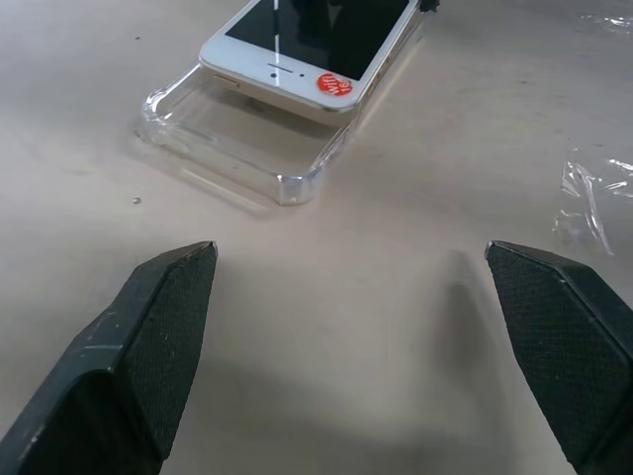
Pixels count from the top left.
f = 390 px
please estimate depth for the spot at (264, 283)
Reply in plain English. Answer: As far as I can tell, the spot at (264, 283) is 11 cm from the camera.
Would the spot at (452, 225) be more than 20 cm from the camera in this shot? Yes or no? Answer: No
Would you say the spot at (469, 299) or the spot at (439, 89) is farther from the camera? Reply in plain English. Answer: For the spot at (469, 299) versus the spot at (439, 89), the deeper object is the spot at (439, 89).
Measured from the camera, is the spot at (141, 382) farther than the spot at (326, 141)? Yes or no? Answer: No
does the spot at (410, 36) exceed 40 cm in distance from the camera
Yes or no? Answer: No
For the log: distance between the spot at (326, 141) and the spot at (452, 225)? Reply in plain English. Answer: From the spot at (326, 141) to the spot at (452, 225) it is 5 cm.
